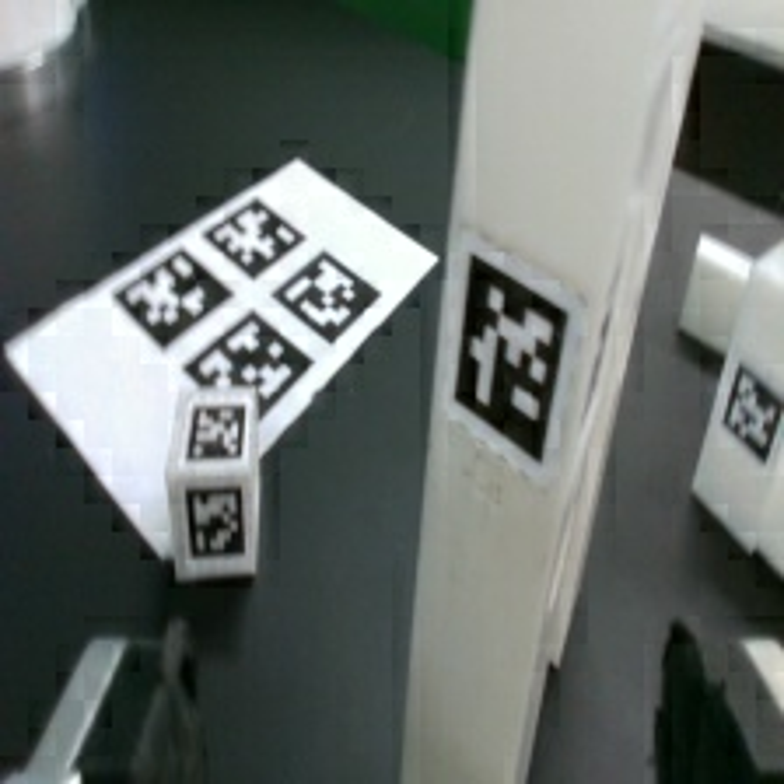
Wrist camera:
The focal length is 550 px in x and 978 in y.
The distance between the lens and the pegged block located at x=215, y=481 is 0.205m.
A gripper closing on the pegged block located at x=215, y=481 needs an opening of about 0.031m.
